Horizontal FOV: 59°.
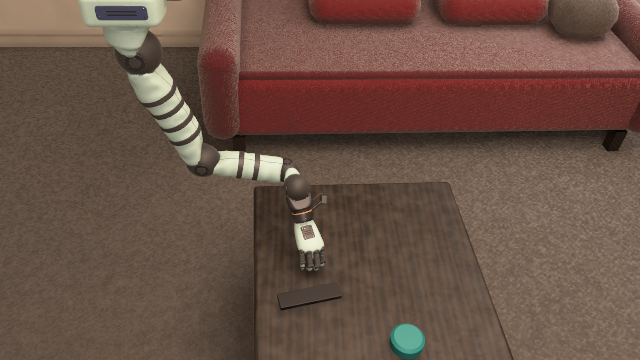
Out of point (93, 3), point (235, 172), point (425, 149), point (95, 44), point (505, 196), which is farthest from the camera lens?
point (95, 44)

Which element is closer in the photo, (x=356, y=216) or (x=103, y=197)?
(x=356, y=216)

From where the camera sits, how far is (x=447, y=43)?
2.782 m

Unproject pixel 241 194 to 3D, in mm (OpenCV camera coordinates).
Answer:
(-365, 67, 2639)

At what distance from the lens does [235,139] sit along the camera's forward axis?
2742 mm

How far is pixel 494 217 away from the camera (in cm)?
261.2

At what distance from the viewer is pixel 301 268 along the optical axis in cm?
166.5

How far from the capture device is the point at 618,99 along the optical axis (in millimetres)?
2752

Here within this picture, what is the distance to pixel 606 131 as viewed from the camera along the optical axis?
3.144 meters

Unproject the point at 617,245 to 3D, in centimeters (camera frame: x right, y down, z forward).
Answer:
(132.1, 29.1, 252.3)

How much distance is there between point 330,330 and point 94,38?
2.706 m

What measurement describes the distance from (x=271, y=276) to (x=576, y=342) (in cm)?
125.1

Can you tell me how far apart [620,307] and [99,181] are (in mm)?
2322

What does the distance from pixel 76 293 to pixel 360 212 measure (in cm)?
116.6

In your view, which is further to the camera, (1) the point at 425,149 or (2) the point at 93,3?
(1) the point at 425,149

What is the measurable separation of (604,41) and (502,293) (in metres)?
1.476

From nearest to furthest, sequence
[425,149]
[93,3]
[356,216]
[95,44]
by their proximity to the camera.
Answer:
[93,3], [356,216], [425,149], [95,44]

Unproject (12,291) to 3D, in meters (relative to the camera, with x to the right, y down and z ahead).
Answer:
(-1.185, 0.430, 2.189)

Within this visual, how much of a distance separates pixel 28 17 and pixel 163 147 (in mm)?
1354

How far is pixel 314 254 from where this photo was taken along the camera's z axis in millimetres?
1639

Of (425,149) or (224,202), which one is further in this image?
(425,149)

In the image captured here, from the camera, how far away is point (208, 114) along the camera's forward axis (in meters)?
2.570

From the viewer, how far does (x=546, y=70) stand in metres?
2.646
